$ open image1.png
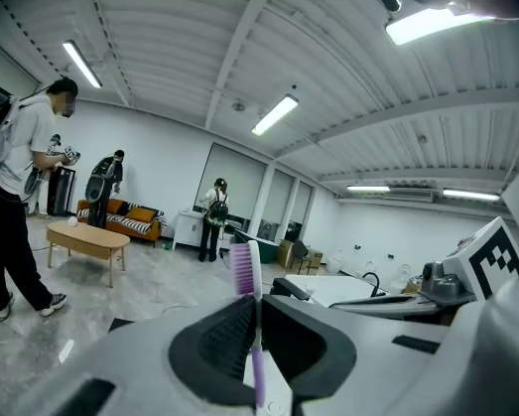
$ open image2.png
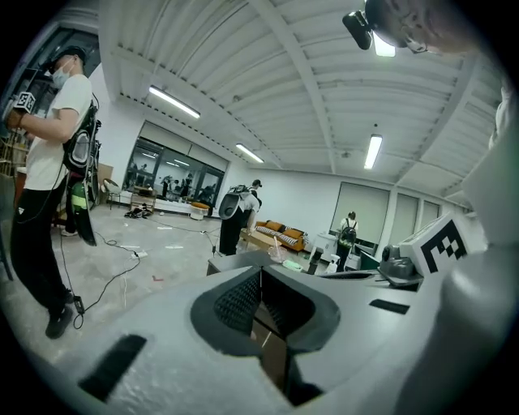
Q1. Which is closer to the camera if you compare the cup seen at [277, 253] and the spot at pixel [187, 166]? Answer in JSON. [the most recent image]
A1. {"value": "cup seen at [277, 253]"}

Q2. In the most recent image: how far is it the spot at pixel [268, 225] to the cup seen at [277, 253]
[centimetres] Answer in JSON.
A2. {"value_cm": 346}

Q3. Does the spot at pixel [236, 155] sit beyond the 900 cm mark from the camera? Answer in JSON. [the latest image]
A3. {"value": false}

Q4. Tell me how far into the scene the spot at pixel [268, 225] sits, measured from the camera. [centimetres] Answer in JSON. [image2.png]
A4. {"value_cm": 419}

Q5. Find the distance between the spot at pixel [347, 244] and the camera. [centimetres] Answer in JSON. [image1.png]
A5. {"value_cm": 453}

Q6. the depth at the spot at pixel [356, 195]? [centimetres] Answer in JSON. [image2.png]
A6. {"value_cm": 316}

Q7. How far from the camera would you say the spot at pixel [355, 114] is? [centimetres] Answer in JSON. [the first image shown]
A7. {"value_cm": 182}

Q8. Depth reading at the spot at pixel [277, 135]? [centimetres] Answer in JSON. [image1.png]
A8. {"value_cm": 312}

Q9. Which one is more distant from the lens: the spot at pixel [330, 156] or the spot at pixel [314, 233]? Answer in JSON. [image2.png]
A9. {"value": "spot at pixel [314, 233]"}

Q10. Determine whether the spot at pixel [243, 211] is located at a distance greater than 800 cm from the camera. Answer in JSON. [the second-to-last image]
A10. {"value": false}

